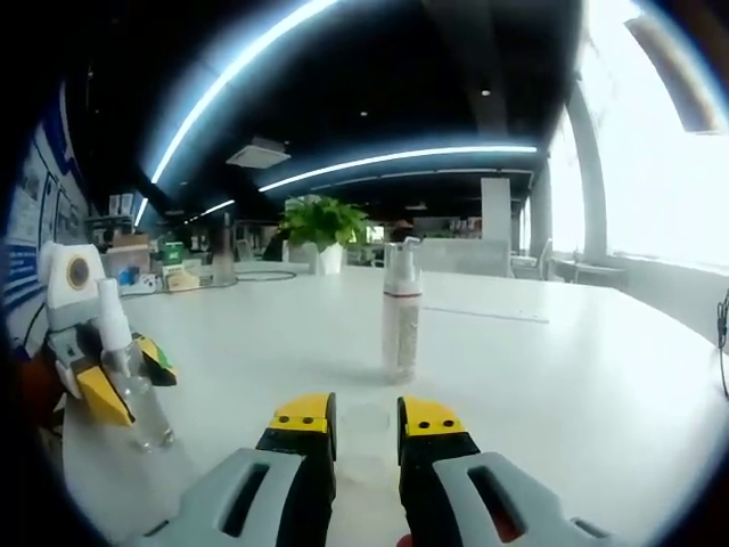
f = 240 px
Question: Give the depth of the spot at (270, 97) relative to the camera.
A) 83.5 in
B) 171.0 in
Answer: A)

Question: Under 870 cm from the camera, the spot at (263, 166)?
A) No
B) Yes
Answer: B)

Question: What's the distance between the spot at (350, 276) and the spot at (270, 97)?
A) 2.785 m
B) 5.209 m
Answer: A)

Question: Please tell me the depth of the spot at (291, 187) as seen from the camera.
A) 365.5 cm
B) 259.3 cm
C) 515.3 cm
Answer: C)

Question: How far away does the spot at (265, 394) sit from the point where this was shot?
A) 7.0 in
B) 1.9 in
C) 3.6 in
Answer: A)

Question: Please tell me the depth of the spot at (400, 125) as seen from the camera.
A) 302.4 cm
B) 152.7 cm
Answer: A)

